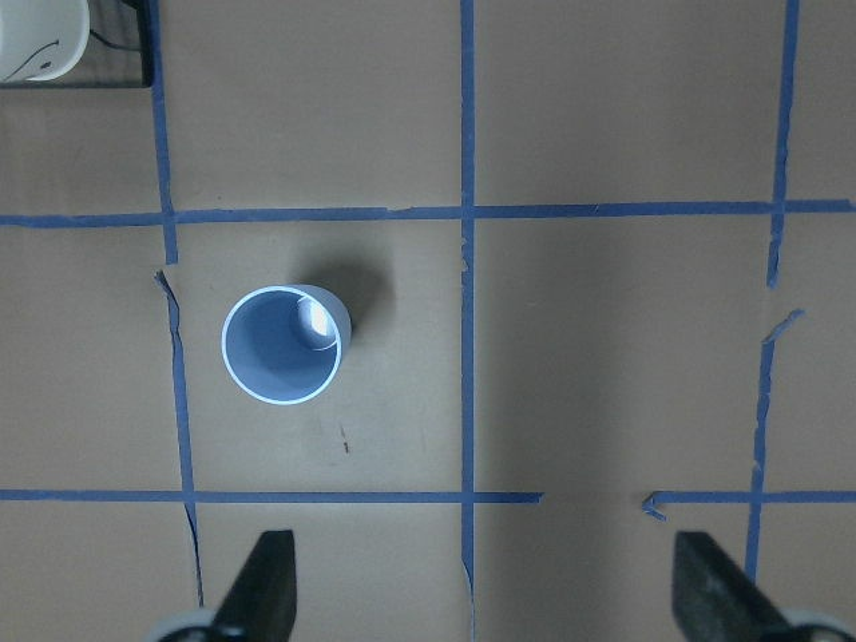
Determine the lateral and vertical displacement of the end effector required to align it with the cup @ column 286, row 333 in the tool frame. 13.1 cm left and 1.1 cm up
Determine if the end effector, advanced 20 cm along its pointing direction, would still be short of the cup @ column 286, row 333. yes
